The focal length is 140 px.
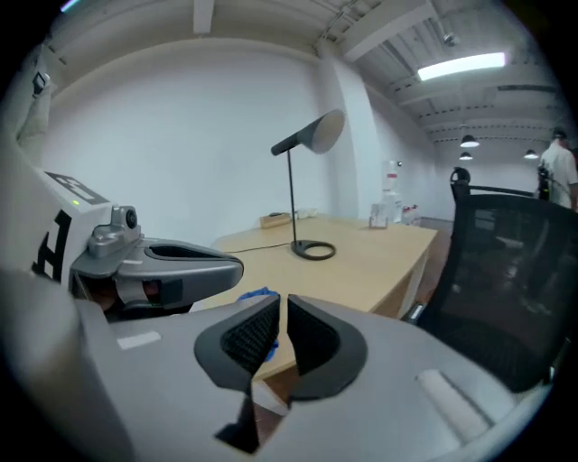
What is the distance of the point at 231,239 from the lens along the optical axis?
89.1cm

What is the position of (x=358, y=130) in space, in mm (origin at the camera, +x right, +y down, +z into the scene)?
(756, -1007, 1137)

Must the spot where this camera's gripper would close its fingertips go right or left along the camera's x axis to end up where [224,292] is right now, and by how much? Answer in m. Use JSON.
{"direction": "left", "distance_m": 0.174}

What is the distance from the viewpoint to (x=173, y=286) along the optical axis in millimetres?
73

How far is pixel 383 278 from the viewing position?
0.31 meters

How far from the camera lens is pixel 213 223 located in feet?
3.21

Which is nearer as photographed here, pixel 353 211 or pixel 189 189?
pixel 189 189

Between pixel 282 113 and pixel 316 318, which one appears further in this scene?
pixel 282 113

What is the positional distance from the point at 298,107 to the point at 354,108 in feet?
1.98

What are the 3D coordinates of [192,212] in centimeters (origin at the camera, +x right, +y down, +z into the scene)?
(-69.5, -11.0, 89.7)

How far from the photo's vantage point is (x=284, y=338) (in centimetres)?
21.0

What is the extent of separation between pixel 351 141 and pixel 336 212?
2.541 ft

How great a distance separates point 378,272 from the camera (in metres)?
0.34

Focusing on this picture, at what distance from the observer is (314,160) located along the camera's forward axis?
127.3cm

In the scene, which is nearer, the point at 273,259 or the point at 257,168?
the point at 273,259

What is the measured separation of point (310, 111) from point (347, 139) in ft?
1.58

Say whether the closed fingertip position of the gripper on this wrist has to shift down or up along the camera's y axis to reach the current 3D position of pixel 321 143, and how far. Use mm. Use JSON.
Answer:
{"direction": "up", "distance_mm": 322}

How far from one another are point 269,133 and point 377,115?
2.06 meters

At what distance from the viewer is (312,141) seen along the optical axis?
36.3 cm

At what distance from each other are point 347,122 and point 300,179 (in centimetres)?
77.3

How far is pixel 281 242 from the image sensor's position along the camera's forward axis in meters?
0.71

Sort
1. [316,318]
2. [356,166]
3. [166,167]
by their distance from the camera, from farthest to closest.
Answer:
1. [356,166]
2. [166,167]
3. [316,318]

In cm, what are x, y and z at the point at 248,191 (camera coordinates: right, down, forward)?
(-30.1, -28.7, 105.9)

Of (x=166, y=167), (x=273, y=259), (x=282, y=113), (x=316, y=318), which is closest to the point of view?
(x=316, y=318)

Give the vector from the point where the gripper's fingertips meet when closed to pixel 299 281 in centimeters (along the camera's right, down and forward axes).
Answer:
(4.5, 10.4, 27.2)

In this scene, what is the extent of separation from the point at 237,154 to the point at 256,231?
2.045 ft

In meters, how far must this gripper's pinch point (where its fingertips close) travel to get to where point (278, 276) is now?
0.33
